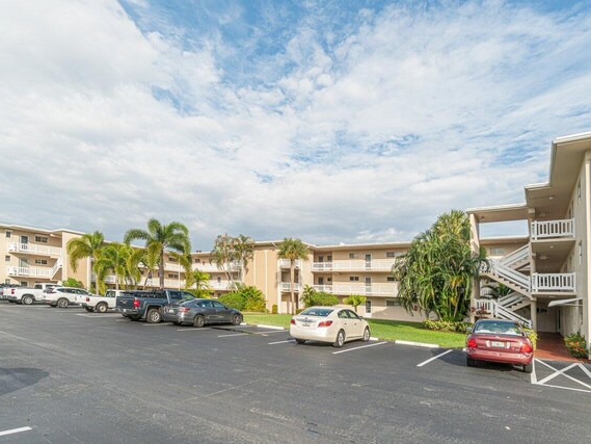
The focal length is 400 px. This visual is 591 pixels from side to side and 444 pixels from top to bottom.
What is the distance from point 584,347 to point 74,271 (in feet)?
136

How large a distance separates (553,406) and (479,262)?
1765cm

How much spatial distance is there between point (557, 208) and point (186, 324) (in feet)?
76.0

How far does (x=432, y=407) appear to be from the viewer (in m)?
7.26

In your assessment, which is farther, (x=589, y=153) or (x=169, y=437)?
(x=589, y=153)

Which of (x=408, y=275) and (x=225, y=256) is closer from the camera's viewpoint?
(x=408, y=275)

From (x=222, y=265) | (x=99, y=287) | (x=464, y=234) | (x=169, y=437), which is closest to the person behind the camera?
(x=169, y=437)

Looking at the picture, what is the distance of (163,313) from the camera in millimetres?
20674

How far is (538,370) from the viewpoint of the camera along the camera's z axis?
12.0m

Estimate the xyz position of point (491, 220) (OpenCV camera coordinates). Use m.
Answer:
(14.15, -0.06, 28.91)

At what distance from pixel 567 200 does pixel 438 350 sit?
1404 cm

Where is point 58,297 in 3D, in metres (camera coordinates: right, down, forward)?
(-18.07, 5.80, 31.09)

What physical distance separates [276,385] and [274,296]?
118 ft

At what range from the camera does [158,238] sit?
34.6m

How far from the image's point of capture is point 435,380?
9.71 metres

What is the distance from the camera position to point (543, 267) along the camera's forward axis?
93.2ft

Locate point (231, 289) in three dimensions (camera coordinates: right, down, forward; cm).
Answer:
(-729, 766, 4582)

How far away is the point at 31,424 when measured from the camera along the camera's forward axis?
5.64 metres

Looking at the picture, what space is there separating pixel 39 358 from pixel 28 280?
131 feet

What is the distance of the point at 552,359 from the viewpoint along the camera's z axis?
48.9 feet

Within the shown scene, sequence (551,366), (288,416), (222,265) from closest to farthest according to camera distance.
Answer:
1. (288,416)
2. (551,366)
3. (222,265)

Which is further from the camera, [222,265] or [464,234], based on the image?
[222,265]

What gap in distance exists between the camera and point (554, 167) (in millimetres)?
17793
